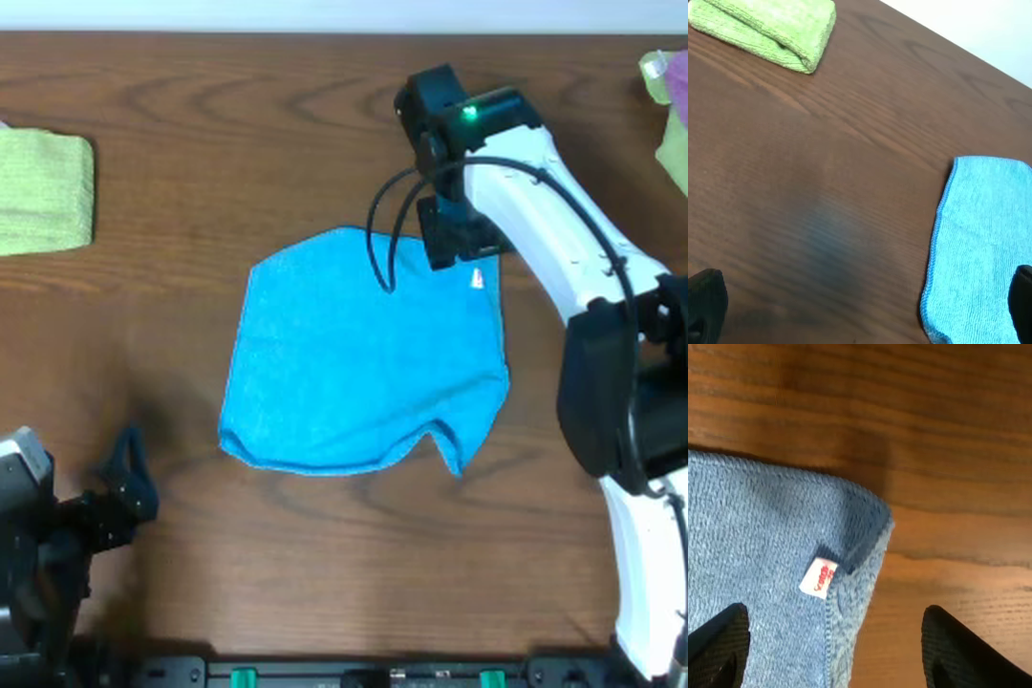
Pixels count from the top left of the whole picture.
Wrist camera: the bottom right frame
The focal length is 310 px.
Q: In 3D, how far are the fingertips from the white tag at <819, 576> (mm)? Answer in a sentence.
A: Distance is 51 millimeters.
